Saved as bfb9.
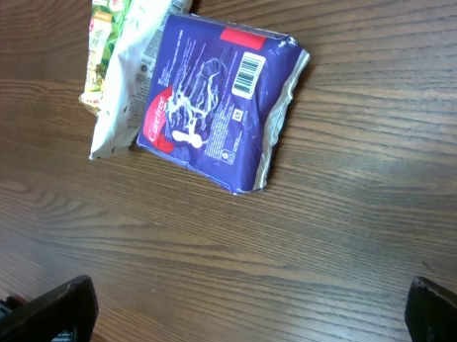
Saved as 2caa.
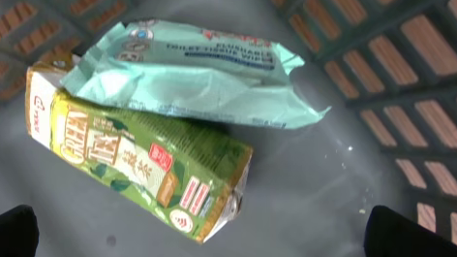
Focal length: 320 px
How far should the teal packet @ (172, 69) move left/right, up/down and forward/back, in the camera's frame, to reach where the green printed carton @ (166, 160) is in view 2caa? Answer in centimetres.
0.4 to the left / 4.7 down / 1.2 forward
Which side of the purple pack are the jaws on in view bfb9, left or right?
right
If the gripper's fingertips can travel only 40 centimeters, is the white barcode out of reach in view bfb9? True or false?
false
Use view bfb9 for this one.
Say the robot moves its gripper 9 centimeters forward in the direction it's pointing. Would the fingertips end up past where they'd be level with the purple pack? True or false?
false
